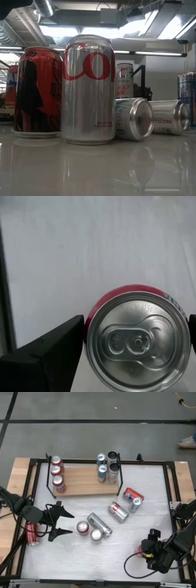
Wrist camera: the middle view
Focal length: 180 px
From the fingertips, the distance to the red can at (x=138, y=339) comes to 1.8cm.
